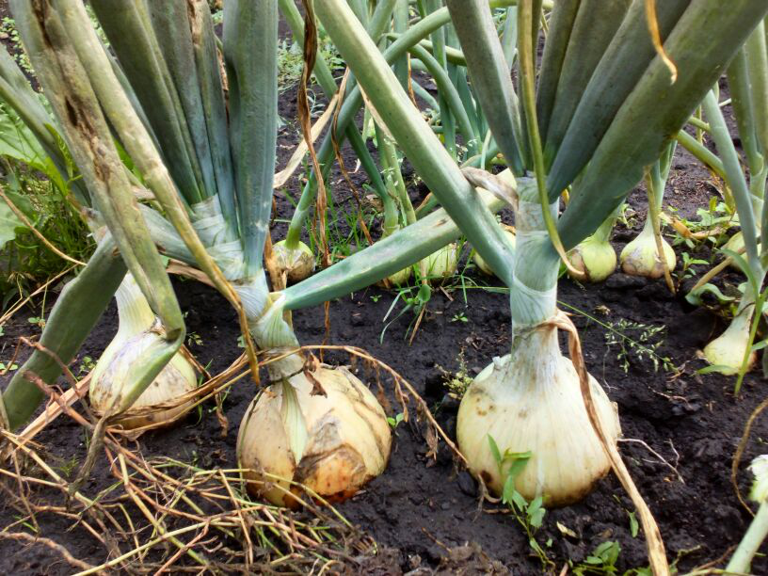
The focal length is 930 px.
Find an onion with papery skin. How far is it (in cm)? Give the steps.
Pixel: (536, 422)
Edges: (502, 358), (577, 499)
Size in pixels = sqrt((577 - 502)^2 + (499 - 358)^2) = 160 px
True size ≈ 9.9 cm
Distance = focal length * true size / size in pixels = 930 * 9.9 / 160 = 57.5 cm
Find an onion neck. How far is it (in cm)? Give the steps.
Pixel: (534, 264)
Edges: (534, 184), (534, 325)
Size in pixels = 325 - 184 = 141 px
True size ≈ 8.4 cm
Distance = focal length * true size / size in pixels = 930 * 8.4 / 141 = 55.4 cm
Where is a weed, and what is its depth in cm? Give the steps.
Pixel: (517, 499)
Edges: (489, 435), (549, 568)
Size in pixels = sqrt((549 - 489)^2 + (568 - 435)^2) = 146 px
True size ≈ 9.0 cm
Distance = focal length * true size / size in pixels = 930 * 9.0 / 146 = 57.3 cm
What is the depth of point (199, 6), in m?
0.505
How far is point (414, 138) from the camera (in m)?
0.524
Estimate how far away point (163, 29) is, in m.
0.489
